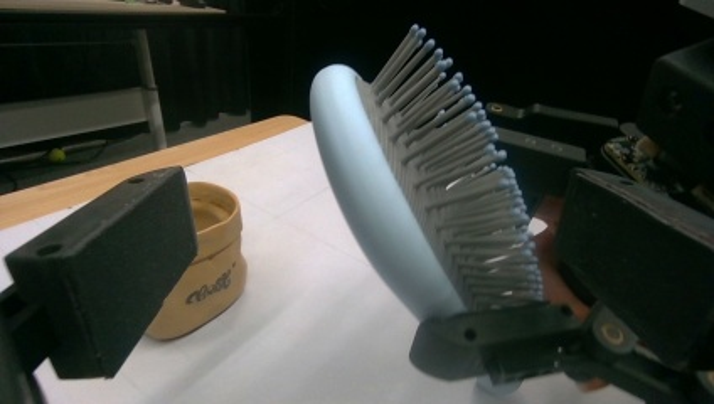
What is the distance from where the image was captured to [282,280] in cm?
30.0

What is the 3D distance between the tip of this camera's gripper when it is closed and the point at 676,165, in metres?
0.093

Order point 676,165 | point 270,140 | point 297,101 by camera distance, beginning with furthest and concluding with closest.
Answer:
point 297,101 → point 270,140 → point 676,165

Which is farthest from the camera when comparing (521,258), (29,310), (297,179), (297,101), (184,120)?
(184,120)

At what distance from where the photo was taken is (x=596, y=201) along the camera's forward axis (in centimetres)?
8.4

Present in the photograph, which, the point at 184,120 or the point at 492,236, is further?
the point at 184,120

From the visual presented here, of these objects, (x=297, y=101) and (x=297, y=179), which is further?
(x=297, y=101)

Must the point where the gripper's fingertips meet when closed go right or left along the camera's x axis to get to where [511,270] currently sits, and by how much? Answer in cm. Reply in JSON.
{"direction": "right", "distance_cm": 3.0}

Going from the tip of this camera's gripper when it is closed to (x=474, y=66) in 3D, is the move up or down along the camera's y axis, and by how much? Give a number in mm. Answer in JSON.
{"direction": "up", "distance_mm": 422}

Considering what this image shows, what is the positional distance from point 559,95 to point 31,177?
6.748ft

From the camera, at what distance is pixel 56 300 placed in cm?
6.3

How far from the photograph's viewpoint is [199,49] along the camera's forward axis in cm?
209.6

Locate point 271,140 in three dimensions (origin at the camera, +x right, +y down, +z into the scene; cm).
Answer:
(-12.5, -9.1, 53.3)

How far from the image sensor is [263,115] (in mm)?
1586

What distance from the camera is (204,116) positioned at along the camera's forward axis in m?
2.305

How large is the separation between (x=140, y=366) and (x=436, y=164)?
233mm

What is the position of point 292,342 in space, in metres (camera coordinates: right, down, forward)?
(-0.045, 0.096, 0.251)

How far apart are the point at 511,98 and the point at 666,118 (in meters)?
1.098

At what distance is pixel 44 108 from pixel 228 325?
5.241 feet

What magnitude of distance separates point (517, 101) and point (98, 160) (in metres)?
1.854

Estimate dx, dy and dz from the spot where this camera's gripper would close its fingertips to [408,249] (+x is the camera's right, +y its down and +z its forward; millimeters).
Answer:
(5, 14, -35)

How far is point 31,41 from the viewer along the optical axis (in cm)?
126.0

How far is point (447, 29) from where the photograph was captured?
1158 mm

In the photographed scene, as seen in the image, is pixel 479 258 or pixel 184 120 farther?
pixel 184 120

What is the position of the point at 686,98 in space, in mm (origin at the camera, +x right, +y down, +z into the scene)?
(91, -29, 100)

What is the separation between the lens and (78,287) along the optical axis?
0.206 feet

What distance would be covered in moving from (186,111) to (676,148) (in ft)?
7.921
